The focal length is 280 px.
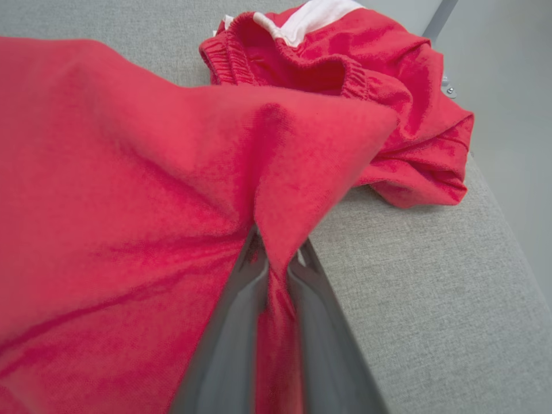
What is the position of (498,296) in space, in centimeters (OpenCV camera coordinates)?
(13.8, 5.6, 17.8)

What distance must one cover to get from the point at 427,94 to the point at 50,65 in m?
0.191

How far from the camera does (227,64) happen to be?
17.6 centimetres

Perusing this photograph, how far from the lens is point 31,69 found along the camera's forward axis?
12.1 cm

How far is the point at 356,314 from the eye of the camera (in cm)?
15.4

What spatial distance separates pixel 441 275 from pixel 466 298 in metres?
0.019

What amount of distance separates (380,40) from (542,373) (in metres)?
0.230

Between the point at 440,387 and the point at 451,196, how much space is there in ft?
0.346

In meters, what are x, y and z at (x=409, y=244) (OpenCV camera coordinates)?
(0.082, 0.023, 0.178)

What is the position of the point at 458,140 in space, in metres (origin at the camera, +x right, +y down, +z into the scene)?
(0.105, -0.038, 0.166)

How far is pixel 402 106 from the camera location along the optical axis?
15.7 cm

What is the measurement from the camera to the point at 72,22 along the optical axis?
0.209m

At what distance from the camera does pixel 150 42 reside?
214 millimetres

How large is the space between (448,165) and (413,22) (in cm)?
78.6

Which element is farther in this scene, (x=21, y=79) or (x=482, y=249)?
(x=482, y=249)

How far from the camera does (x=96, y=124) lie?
11.4 centimetres

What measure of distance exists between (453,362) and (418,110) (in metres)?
0.140

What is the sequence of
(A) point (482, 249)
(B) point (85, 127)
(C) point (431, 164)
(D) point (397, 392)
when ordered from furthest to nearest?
(A) point (482, 249) → (C) point (431, 164) → (D) point (397, 392) → (B) point (85, 127)

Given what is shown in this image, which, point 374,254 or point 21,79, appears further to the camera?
point 374,254

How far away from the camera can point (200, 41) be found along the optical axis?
22.6 cm

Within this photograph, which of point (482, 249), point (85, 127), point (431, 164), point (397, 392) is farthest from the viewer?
point (482, 249)

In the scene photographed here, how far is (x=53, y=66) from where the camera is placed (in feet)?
0.386

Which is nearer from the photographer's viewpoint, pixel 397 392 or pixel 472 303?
pixel 397 392
